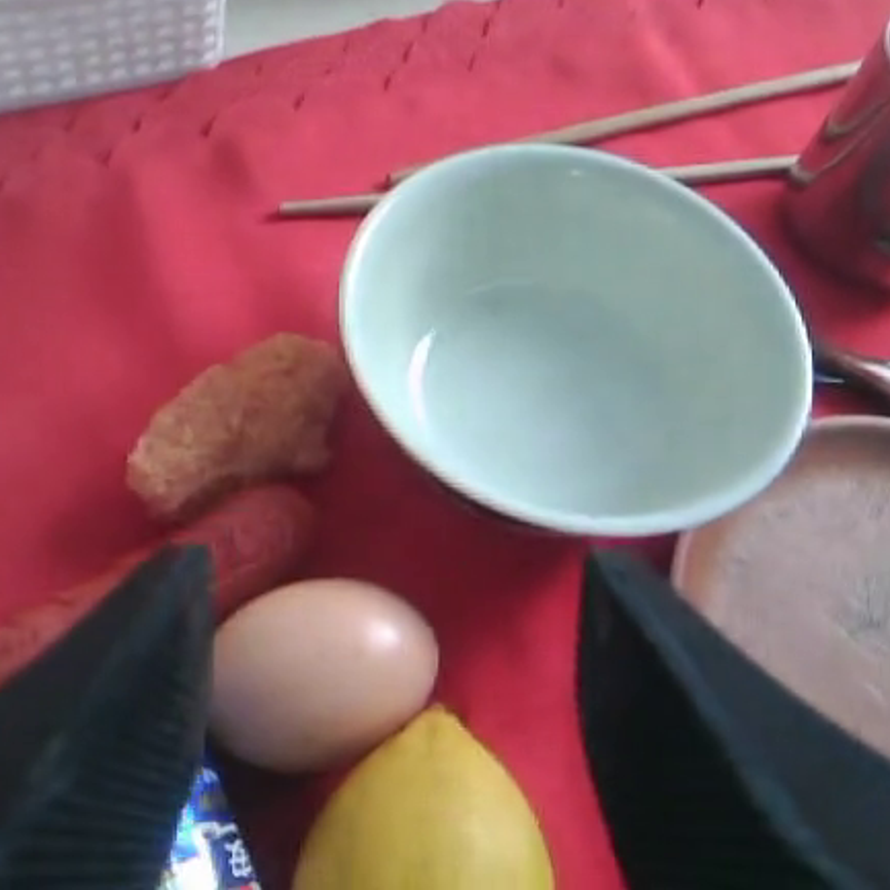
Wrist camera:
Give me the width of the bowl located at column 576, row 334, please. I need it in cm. Approx. 12.7 cm
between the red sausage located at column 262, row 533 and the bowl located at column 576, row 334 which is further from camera The bowl
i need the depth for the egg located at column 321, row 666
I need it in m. Approx. 0.227 m
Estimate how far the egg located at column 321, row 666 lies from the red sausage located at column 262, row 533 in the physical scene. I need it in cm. Approx. 4.0 cm
